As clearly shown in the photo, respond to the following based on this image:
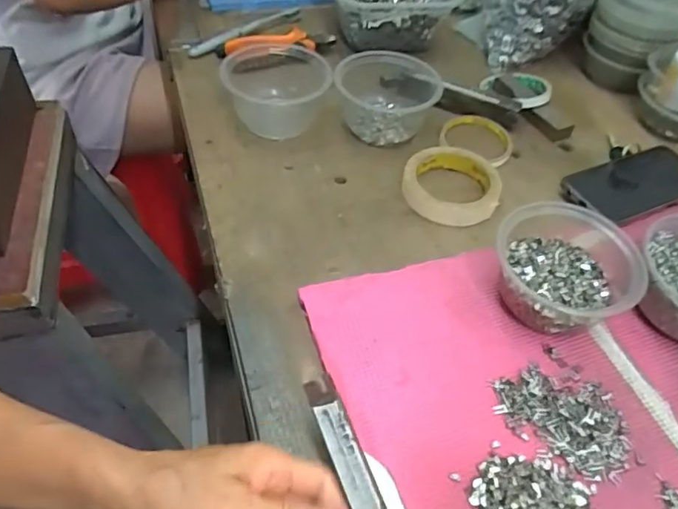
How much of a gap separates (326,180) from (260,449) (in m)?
0.309

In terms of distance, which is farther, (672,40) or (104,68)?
(104,68)

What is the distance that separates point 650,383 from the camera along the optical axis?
423 millimetres

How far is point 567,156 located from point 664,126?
140mm

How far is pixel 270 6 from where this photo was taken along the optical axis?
2.594 feet

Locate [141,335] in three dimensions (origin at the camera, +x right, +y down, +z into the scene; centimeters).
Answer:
(-39.9, 16.2, 112.8)

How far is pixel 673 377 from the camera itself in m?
0.428

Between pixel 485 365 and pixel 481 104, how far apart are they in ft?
1.123

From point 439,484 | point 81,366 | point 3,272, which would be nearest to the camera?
point 439,484

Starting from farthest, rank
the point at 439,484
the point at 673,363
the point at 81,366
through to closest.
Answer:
the point at 81,366 → the point at 673,363 → the point at 439,484

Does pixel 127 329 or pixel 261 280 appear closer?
pixel 261 280

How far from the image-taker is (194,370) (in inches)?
40.73

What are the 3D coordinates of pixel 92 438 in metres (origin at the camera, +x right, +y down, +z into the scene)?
(-0.142, 0.106, 0.323)

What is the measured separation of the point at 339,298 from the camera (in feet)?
1.488

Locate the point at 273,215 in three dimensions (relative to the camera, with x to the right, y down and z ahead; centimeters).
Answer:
(-6.3, -3.7, 53.3)

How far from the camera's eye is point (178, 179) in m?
1.418

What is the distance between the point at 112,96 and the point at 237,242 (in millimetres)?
521

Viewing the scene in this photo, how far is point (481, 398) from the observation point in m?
0.406

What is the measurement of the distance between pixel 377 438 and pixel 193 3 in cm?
66.3

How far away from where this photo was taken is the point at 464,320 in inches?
17.93

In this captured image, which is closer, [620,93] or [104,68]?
[620,93]

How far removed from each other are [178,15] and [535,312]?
2.205 ft

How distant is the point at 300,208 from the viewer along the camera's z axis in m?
0.537
